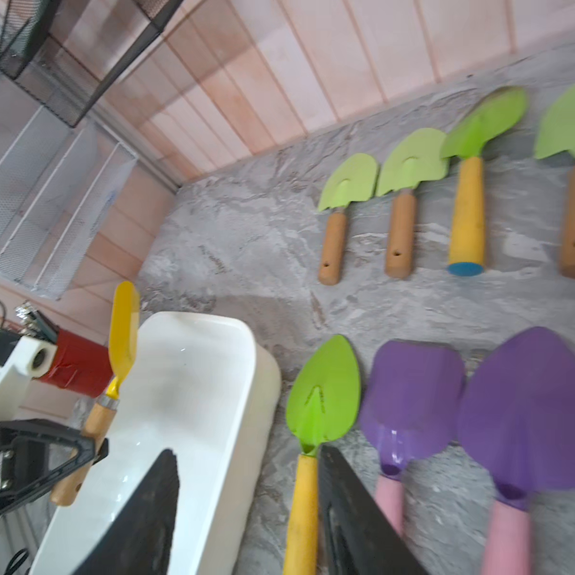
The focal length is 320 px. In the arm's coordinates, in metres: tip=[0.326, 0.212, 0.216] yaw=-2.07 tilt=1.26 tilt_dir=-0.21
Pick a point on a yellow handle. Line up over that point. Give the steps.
Yellow handle: at (466, 242)
Going straight down, the gripper lands at: (449, 525)
Offset right in the picture ≈ 0.083 m
Offset up in the picture ≈ 0.172 m
Picture right, in the arm's axes = (cos(yaw), sin(yaw)) = (cos(-2.07), sin(-2.07)) = (-0.479, -0.878)
Picture up, in the arm's axes = (-sin(yaw), cos(yaw)) = (0.878, -0.479)
Move = offset right × picture right + offset up × picture up = 0.083 × (-0.479, -0.878) + 0.172 × (0.878, -0.479) = (0.111, -0.155) m
Goal = tip + move = (0.326, 0.212) + (0.111, -0.155) = (0.437, 0.057) m
Length of the move = √(0.111² + (-0.155)²) = 0.191 m
Lined up to begin with (within 0.02 m)? 0.191 ≥ 0.02, so no
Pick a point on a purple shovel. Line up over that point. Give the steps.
Purple shovel: at (409, 408)
Going straight down, the gripper lands at: (449, 525)
Offset right in the picture ≈ 0.001 m
Offset up in the picture ≈ 0.064 m
Picture right, in the arm's axes = (cos(yaw), sin(yaw)) = (cos(-2.07), sin(-2.07)) = (-0.479, -0.878)
Picture up, in the arm's axes = (-sin(yaw), cos(yaw)) = (0.878, -0.479)
Move = offset right × picture right + offset up × picture up = 0.001 × (-0.479, -0.878) + 0.064 × (0.878, -0.479) = (0.056, -0.032) m
Goal = tip + move = (0.326, 0.212) + (0.056, -0.032) = (0.382, 0.180) m
Length of the move = √(0.056² + (-0.032)²) = 0.064 m
Lined up to begin with (within 0.02 m)? 0.064 ≥ 0.02, so no
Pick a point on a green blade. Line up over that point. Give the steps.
Green blade: at (323, 404)
Going straight down, the gripper lands at: (449, 525)
Offset right in the picture ≈ -0.066 m
Offset up in the picture ≈ 0.082 m
Picture right, in the arm's axes = (cos(yaw), sin(yaw)) = (cos(-2.07), sin(-2.07)) = (-0.479, -0.878)
Picture up, in the arm's axes = (-sin(yaw), cos(yaw)) = (0.878, -0.479)
Move = offset right × picture right + offset up × picture up = -0.066 × (-0.479, -0.878) + 0.082 × (0.878, -0.479) = (0.104, 0.019) m
Goal = tip + move = (0.326, 0.212) + (0.104, 0.019) = (0.430, 0.231) m
Length of the move = √(0.104² + 0.019²) = 0.106 m
Lined up to begin with (within 0.02 m)? 0.106 ≥ 0.02, so no
